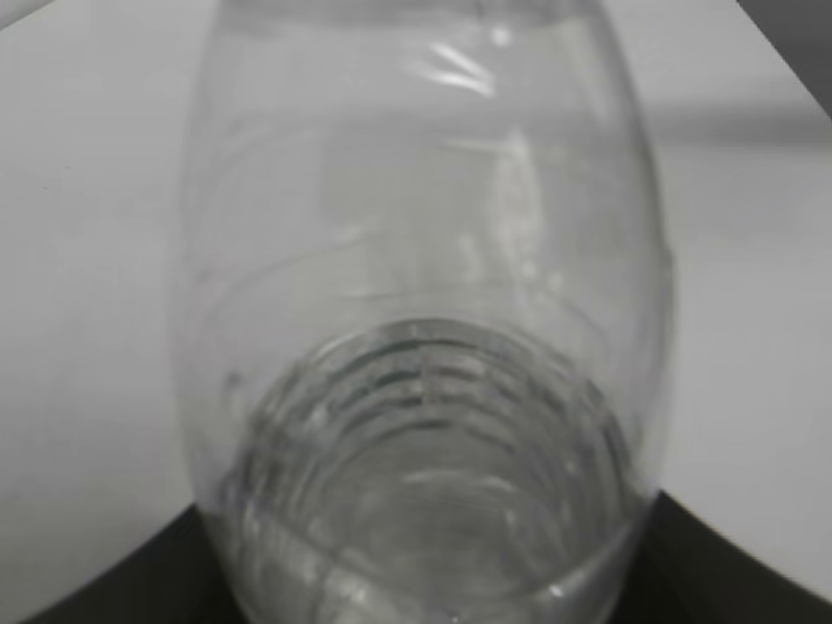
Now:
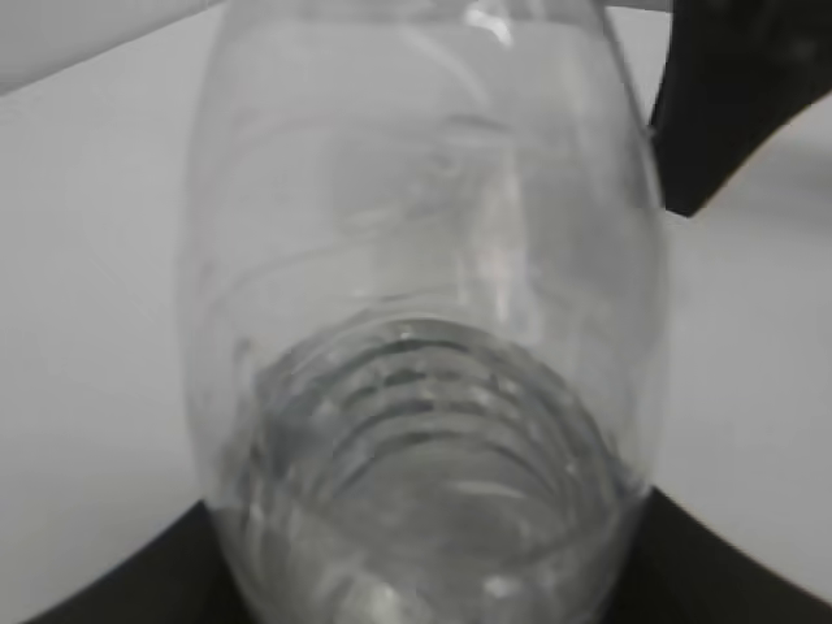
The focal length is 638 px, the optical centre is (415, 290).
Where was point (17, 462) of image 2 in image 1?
out of view
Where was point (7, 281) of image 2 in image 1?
out of view
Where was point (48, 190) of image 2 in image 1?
out of view
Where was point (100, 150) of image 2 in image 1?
out of view
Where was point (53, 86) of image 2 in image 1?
out of view
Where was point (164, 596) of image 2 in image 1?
on the gripper
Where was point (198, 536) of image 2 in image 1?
on the gripper
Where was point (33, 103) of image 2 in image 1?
out of view
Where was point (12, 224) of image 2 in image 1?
out of view
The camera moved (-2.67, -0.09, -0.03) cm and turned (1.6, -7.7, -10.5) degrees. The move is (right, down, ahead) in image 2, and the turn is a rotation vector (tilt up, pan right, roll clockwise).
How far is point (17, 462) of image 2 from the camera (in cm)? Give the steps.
Same point in image 1: out of view, so can't triangulate
Estimated depth ≈ 17.0 cm
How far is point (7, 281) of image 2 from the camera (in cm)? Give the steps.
Same point in image 1: out of view, so can't triangulate
Estimated depth ≈ 23.0 cm
